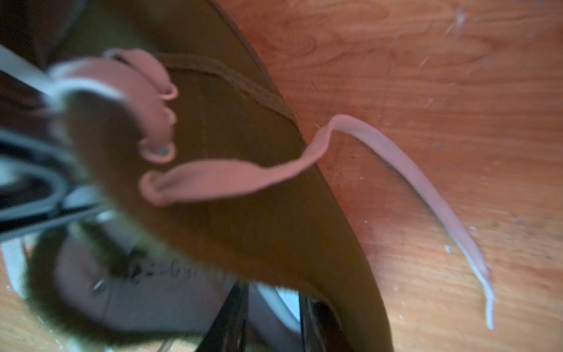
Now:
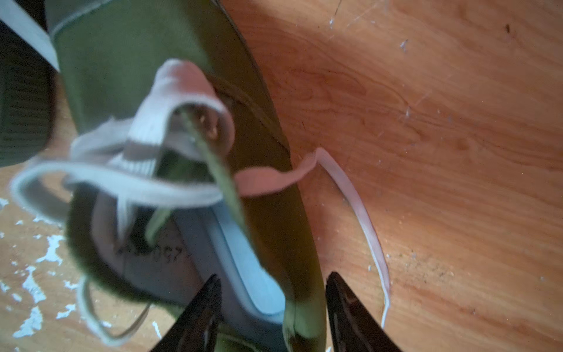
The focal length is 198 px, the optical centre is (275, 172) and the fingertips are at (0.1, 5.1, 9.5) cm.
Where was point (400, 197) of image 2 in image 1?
[475, 142]
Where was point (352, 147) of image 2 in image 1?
[385, 92]
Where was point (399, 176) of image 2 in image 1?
[467, 112]
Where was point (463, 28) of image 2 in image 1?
out of view
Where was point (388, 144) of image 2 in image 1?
[439, 72]
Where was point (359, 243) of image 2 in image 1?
[424, 218]
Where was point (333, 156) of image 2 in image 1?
[358, 115]
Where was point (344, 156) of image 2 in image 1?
[377, 108]
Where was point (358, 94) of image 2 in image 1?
[377, 20]
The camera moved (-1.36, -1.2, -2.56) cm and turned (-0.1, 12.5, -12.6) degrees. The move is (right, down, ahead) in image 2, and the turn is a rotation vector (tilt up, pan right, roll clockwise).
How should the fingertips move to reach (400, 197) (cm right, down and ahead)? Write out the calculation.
Match in image 1: (475, 142)
Lens distortion: small, but non-square pixels can throw off triangulation
Estimated depth ≈ 15.0 cm
Right of the camera = (x - centre x) · depth / focal length = (400 - 275) · 15.0 / 198 = 9.5 cm
Down from the camera = (y - centre y) · depth / focal length = (197 - 172) · 15.0 / 198 = 1.9 cm
From the fingertips = (right, down, depth) - fingertips = (9.5, 1.9, 15.0) - (0.1, 5.1, 9.5) = (9.4, -3.2, 5.5) cm
Between the fingers? no
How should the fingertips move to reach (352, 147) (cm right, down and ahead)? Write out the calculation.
Match in image 1: (385, 92)
Lens distortion: small, but non-square pixels can throw off triangulation
Estimated depth ≈ 14.5 cm
Right of the camera = (x - centre x) · depth / focal length = (352 - 275) · 14.5 / 198 = 5.6 cm
Down from the camera = (y - centre y) · depth / focal length = (147 - 172) · 14.5 / 198 = -1.8 cm
From the fingertips = (right, down, depth) - fingertips = (5.6, -1.8, 14.5) - (0.1, 5.1, 9.5) = (5.5, -6.9, 5.0) cm
Between the fingers? no
